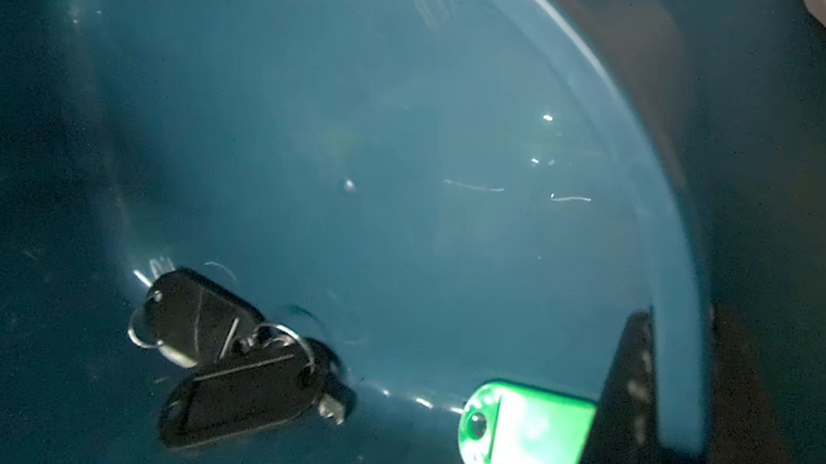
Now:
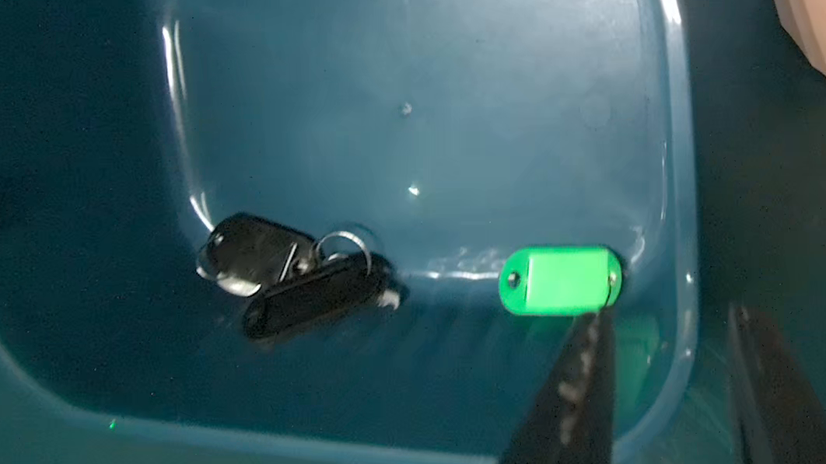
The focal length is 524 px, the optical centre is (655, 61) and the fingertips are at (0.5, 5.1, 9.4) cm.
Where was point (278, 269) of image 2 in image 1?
[218, 344]
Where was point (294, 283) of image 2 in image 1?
[231, 368]
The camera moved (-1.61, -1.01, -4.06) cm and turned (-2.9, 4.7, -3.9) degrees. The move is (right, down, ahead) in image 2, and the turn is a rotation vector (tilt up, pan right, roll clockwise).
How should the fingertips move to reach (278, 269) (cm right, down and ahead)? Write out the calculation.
Same point in image 1: (218, 344)
Lens distortion: small
Without the rotation = (218, 344) rotated by (2.9, -4.7, 3.9) degrees = (133, 298)
Parallax in x = 133 - 278 = -145 px
Pixels from centre = 133 - 655 = -522 px
Depth = (focal length * move right - pixels from centre * move ahead) / parallax = (524 * (-1.61) - (-522) * (-4.06)) / (-145) = (-843.64 - 2119.32) / (-145) = -2962.96 / (-145) = 20.4 cm
Right of the camera: about -14.7 cm
Down from the camera: about 7.6 cm
From the fingertips = (right, down, depth) - fingertips = (-14.7, 7.6, 20.4) - (0.5, 5.1, 9.4) = (-15.2, 2.5, 11.0) cm
Between the fingers? no
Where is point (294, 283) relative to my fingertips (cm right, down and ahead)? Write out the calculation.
Same point in image 1: (231, 368)
Lens distortion: small
Without the rotation = (231, 368) rotated by (2.9, -4.7, 3.9) degrees = (147, 323)
Parallax in x = 147 - 294 = -147 px
Pixels from centre = 147 - 655 = -508 px
Depth = (focal length * move right - pixels from centre * move ahead) / parallax = (524 * (-1.61) - (-508) * (-4.06)) / (-147) = (-843.64 - 2062.48) / (-147) = -2906.12 / (-147) = 19.8 cm
Right of the camera: about -13.7 cm
Down from the camera: about 7.9 cm
From the fingertips = (right, down, depth) - fingertips = (-13.7, 7.9, 19.8) - (0.5, 5.1, 9.4) = (-14.2, 2.8, 10.4) cm
Between the fingers? no
